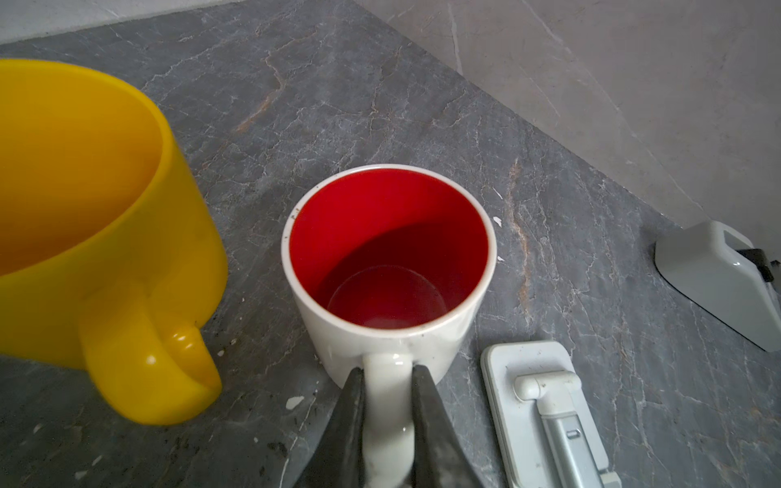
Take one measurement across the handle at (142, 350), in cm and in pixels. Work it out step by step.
Physical span ≈ 4.5 cm
Edges: (113, 285), (176, 422)
Span in pixels = √((176 - 113)² + (422 - 285)²) = 151 px
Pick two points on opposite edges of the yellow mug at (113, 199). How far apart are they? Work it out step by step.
Physical span ≈ 10.2 cm
Edges: (113, 77), (113, 407)
Span in pixels = 407 - 77 = 330 px
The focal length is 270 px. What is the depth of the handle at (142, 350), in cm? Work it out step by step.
Distance from the camera = focal length · physical span / span in pixels = 270 · 4.5 / 151 = 8.0 cm
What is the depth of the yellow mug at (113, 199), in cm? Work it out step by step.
Distance from the camera = focal length · physical span / span in pixels = 270 · 10.2 / 330 = 8.3 cm
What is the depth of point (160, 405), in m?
0.08
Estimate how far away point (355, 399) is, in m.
0.07
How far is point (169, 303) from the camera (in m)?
0.10
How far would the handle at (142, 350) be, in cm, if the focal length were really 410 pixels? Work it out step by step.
Distance from the camera = focal length · physical span / span in pixels = 410 · 4.5 / 151 = 12.2 cm
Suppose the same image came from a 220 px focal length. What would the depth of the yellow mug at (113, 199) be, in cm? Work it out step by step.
Distance from the camera = focal length · physical span / span in pixels = 220 · 10.2 / 330 = 6.8 cm
